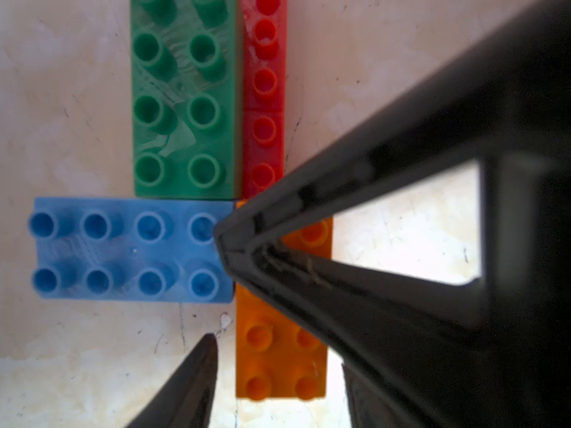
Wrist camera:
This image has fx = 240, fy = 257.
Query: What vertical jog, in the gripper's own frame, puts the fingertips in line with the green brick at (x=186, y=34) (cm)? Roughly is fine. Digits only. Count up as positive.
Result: 10
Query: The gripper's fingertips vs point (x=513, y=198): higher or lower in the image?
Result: lower
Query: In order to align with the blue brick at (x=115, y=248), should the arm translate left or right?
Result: left
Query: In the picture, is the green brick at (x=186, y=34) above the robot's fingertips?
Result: yes
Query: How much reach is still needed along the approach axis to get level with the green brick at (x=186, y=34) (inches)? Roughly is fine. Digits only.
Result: 1
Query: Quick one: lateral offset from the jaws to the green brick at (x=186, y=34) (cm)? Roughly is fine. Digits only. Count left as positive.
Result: 3
